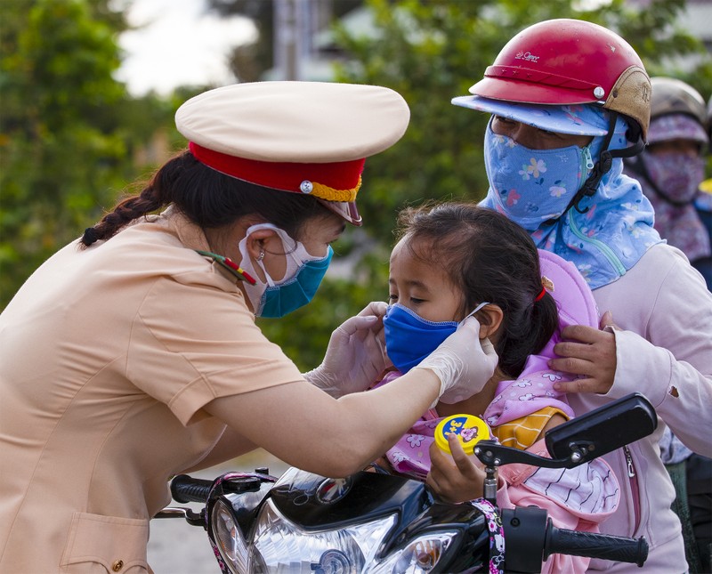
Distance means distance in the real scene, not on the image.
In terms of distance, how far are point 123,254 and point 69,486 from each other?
522mm

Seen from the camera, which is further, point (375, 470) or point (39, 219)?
point (39, 219)

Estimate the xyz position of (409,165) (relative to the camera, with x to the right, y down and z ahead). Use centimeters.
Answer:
(47, -105, 829)

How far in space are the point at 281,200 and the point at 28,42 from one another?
7.89 m

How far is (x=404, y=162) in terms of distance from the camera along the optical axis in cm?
825

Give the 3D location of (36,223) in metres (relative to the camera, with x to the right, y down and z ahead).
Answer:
(-3.07, -0.61, 9.13)

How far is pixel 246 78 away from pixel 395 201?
45.9ft

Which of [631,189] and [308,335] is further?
[308,335]

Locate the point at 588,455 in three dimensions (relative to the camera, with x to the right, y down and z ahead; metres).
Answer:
(0.45, 0.33, 1.84)

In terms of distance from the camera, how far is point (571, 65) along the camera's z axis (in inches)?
103

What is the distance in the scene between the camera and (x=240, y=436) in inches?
102

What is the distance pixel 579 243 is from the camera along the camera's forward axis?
264 cm

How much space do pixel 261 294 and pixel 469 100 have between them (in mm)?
888

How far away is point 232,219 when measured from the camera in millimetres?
2225

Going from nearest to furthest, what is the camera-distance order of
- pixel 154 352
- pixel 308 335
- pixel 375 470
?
pixel 154 352 < pixel 375 470 < pixel 308 335

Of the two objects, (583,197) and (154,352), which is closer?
(154,352)

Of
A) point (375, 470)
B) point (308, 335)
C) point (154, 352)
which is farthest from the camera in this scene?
point (308, 335)

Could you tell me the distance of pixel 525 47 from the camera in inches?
106

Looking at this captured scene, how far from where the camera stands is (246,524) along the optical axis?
219 centimetres

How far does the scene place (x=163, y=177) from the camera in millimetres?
2334

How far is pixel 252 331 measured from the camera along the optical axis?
79.9 inches

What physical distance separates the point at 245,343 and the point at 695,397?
1144 mm

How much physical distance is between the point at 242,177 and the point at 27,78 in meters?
7.99
